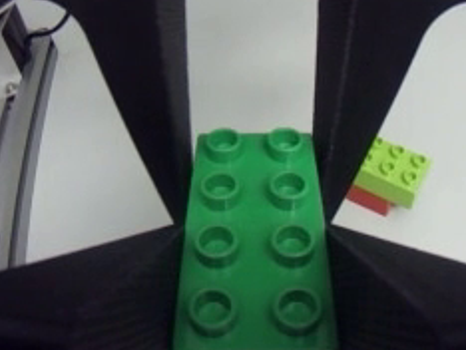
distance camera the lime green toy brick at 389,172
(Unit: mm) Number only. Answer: 276
